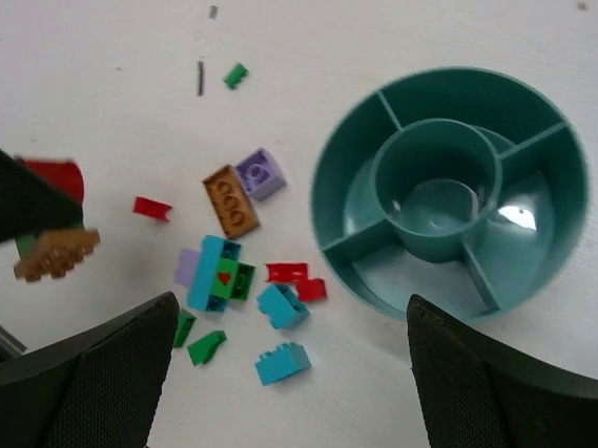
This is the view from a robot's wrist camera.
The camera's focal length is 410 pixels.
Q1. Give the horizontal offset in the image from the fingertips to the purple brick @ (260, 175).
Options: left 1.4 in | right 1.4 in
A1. left 1.4 in

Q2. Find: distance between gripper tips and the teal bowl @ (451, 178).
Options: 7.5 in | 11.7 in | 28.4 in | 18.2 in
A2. 7.5 in

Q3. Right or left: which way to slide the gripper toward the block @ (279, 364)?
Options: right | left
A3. left

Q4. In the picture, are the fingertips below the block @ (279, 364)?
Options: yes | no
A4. no

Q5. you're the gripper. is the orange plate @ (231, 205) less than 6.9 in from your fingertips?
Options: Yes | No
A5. No

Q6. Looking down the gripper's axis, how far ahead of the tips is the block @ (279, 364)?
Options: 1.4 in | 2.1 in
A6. 2.1 in

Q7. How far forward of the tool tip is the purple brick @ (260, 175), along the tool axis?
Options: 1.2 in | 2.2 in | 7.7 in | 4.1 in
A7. 7.7 in

